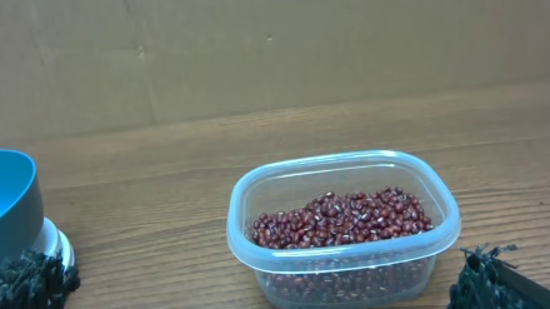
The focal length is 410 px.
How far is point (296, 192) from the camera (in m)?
0.350
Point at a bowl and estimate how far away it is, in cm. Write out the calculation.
Pixel: (365, 274)
Endpoints: (229, 244), (459, 218)
Apparent span = √((459 − 229)² + (244 − 218)²) = 231 px
Physical span ≈ 15.0 cm
Depth = focal length × physical span / apparent span = 410 × 15.0 / 231 = 26.6 cm
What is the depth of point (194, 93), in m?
0.630
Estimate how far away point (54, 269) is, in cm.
9.0
